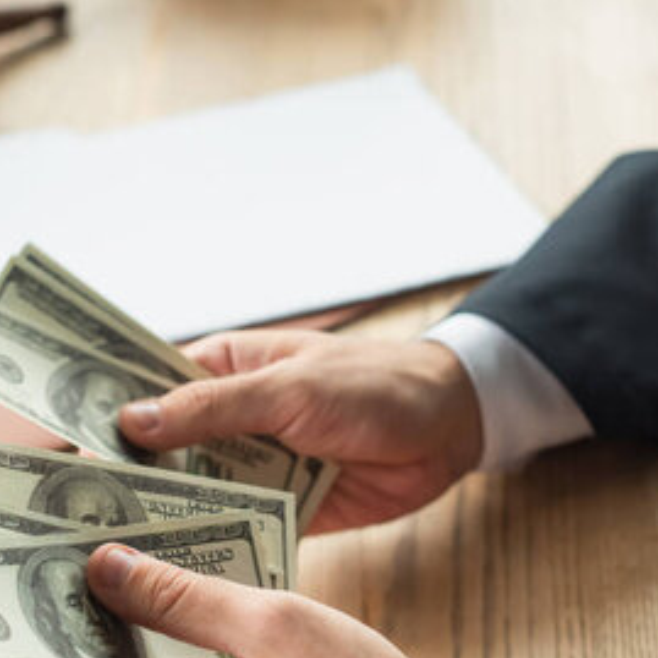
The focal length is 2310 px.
I need to know which of the white paper sheet located at 206,211 and the white shirt cuff located at 510,392 is farther from the camera.
white paper sheet
From the camera, how far is the dollar banknote located at 96,492 (m)? Number only.
0.862
